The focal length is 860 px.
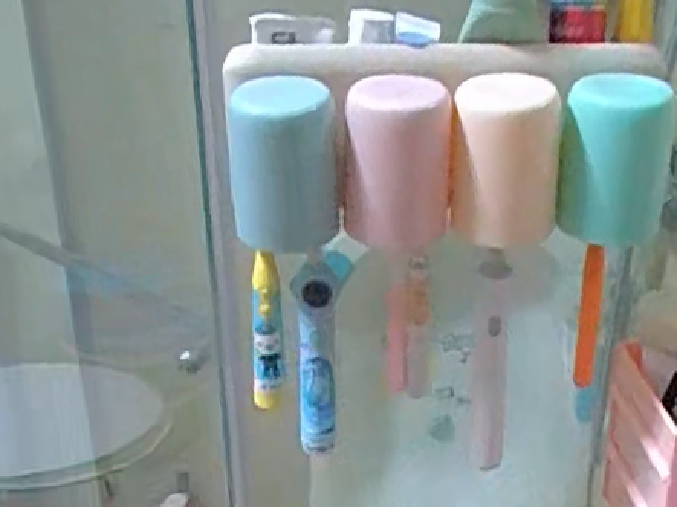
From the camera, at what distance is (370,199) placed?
527 millimetres

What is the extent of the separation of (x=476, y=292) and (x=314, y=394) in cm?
14.1

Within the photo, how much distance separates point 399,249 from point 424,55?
127 mm

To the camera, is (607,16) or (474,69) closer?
(474,69)

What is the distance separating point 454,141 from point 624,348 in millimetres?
268

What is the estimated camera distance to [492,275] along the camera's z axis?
59.7cm

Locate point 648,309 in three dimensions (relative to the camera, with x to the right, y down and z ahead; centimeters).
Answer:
(38.1, 6.9, 105.2)

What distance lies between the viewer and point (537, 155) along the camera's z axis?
1.796 ft

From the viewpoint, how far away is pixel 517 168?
1.815 ft

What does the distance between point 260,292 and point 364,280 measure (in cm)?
7.5

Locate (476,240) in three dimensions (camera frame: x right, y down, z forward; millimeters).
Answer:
(92, -9, 574)

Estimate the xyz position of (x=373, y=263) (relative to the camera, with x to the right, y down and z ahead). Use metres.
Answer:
(0.023, 0.007, 0.573)

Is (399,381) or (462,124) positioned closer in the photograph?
(462,124)

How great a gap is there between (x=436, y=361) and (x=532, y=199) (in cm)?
14.0

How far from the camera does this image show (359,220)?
1.798ft

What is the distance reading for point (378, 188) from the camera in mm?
529

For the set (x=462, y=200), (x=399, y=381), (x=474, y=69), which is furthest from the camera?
(x=399, y=381)

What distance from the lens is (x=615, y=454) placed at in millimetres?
726

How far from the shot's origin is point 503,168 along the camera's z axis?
0.55 meters

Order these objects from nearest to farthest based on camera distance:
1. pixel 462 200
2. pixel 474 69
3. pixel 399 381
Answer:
1. pixel 474 69
2. pixel 462 200
3. pixel 399 381

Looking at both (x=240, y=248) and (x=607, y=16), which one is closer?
(x=607, y=16)

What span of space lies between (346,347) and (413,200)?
0.13 meters

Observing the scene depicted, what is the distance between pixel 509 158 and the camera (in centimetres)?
54.6
